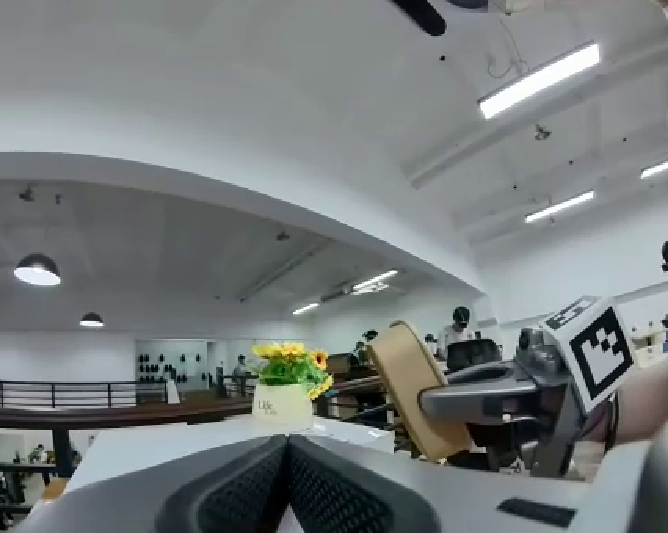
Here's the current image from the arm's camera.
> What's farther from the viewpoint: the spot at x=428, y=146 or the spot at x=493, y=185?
The spot at x=493, y=185.
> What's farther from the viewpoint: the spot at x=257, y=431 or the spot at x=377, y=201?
The spot at x=377, y=201.
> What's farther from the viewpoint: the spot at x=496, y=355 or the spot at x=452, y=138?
The spot at x=452, y=138.
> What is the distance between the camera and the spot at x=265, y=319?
5.11 meters.
